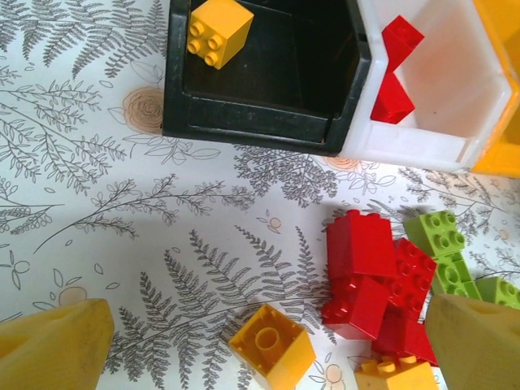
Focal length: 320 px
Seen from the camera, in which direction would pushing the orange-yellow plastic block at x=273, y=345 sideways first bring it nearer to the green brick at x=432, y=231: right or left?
right
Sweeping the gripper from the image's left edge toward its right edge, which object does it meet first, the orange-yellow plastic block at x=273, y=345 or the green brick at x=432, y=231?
the orange-yellow plastic block
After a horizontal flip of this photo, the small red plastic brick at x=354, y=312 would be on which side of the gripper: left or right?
left
